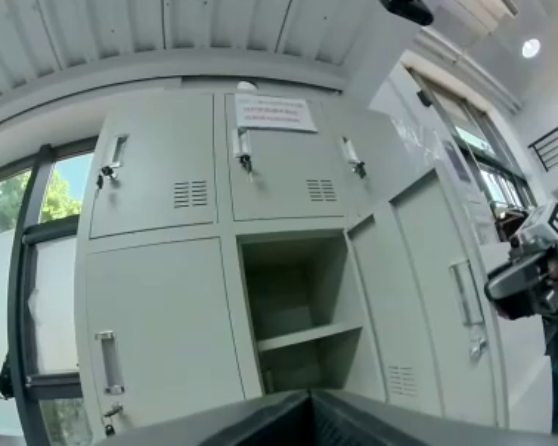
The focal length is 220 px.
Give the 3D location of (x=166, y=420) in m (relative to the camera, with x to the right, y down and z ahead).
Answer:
(-0.200, 0.304, 0.256)

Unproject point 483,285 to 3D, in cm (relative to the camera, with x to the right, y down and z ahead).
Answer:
(26.6, 6.6, 21.2)

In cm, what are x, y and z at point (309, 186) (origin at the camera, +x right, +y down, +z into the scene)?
(6.9, -8.6, 52.8)

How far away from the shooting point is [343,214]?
51.2 centimetres

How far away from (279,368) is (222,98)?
0.855m

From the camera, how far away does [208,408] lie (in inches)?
10.95

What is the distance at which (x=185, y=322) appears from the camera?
1.123 feet

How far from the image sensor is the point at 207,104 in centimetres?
59.8

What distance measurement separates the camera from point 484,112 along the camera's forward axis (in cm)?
375.9

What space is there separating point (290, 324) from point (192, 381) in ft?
1.572

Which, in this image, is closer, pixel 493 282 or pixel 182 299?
pixel 493 282

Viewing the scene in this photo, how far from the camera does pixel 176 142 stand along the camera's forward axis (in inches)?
20.40

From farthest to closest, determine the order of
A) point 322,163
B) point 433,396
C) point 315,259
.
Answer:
point 315,259 → point 322,163 → point 433,396

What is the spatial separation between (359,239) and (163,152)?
0.483 meters

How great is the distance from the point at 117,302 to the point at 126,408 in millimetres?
183

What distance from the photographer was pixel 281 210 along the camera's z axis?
1.582 ft

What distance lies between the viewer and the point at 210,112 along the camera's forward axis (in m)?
0.583

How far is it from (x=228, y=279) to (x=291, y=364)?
485mm

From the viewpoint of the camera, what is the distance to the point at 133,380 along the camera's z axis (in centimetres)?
27.9

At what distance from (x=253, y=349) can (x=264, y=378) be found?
0.368 metres

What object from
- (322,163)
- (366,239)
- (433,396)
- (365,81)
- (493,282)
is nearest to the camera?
(493,282)

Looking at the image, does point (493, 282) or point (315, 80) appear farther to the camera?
point (315, 80)

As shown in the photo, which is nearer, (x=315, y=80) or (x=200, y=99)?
(x=200, y=99)
